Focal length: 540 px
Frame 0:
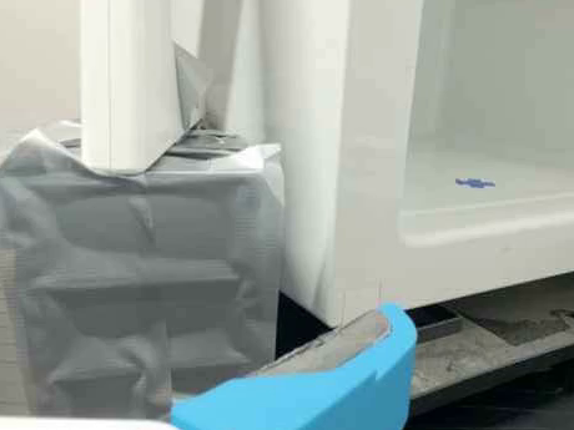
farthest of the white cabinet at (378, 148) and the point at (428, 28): point at (428, 28)
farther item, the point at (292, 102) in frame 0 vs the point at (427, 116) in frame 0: point at (427, 116) in frame 0
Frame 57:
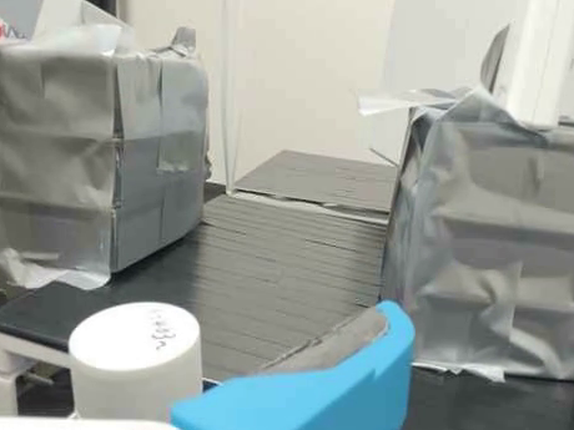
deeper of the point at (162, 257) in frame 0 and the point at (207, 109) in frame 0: point at (207, 109) in frame 0
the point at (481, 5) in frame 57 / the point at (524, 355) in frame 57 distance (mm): 218
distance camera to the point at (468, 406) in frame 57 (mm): 216
